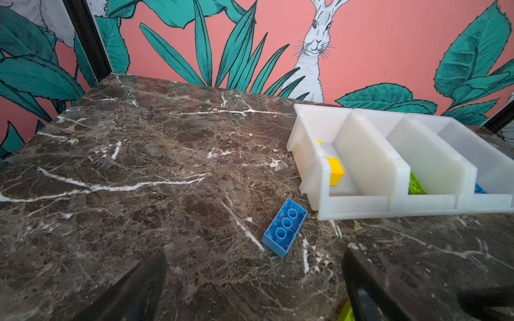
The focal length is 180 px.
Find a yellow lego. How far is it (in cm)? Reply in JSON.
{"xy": [336, 169], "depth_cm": 29.1}
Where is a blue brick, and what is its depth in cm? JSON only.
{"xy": [281, 233], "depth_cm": 22.5}
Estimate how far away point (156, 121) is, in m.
0.36
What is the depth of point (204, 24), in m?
0.42
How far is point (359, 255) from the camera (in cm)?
8.4
